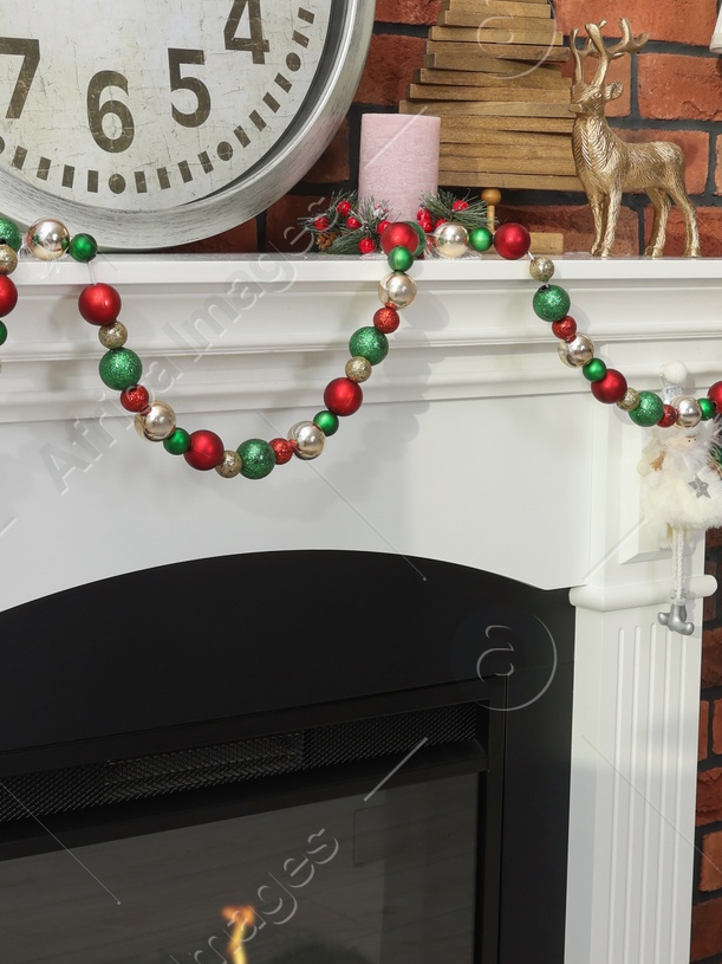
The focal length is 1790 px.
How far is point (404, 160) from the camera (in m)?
1.66
